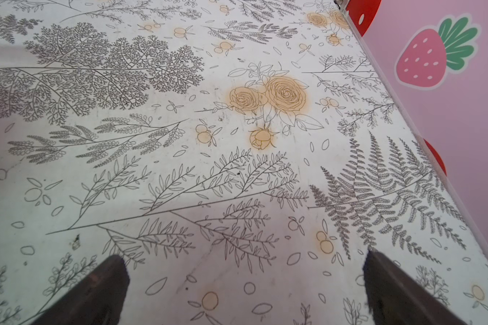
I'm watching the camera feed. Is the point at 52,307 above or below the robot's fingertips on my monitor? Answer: below
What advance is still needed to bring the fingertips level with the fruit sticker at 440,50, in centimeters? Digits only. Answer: 23.7
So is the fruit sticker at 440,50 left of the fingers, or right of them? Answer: right
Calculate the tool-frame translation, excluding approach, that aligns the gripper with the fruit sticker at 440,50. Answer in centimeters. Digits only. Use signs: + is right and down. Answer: 23.0, -3.9
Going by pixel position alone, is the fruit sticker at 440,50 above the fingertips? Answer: yes
